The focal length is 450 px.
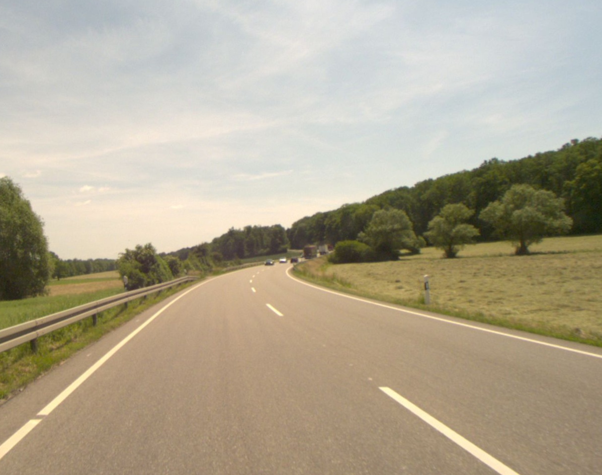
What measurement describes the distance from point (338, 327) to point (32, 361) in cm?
755

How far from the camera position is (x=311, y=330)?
11387 millimetres

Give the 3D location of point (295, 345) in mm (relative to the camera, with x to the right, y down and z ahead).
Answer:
(-216, 2191, 9289)

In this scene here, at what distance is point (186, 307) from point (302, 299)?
213 inches

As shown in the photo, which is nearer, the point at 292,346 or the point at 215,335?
the point at 292,346

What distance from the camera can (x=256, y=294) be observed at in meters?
23.5

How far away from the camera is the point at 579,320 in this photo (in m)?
20.4

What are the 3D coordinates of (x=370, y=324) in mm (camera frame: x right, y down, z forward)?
(1641, 2312, 12567)

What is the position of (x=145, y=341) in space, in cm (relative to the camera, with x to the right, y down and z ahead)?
(-349, 229, 941)

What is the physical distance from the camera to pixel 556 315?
21.2 meters

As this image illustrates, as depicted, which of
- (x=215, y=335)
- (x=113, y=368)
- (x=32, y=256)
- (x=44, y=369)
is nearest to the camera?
(x=44, y=369)

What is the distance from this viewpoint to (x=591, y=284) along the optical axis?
3457cm

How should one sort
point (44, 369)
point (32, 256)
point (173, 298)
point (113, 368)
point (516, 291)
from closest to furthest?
1. point (44, 369)
2. point (113, 368)
3. point (173, 298)
4. point (516, 291)
5. point (32, 256)

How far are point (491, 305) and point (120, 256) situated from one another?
3030 centimetres

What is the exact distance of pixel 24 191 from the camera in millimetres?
52797

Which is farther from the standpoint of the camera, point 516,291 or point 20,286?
point 20,286

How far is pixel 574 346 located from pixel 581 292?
73.1 ft

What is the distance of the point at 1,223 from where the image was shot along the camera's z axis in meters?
45.5

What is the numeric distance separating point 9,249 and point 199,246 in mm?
31599

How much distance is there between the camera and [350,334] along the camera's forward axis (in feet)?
35.4

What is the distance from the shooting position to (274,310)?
636 inches

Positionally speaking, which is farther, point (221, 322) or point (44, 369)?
point (221, 322)

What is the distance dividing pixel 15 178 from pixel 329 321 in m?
52.9
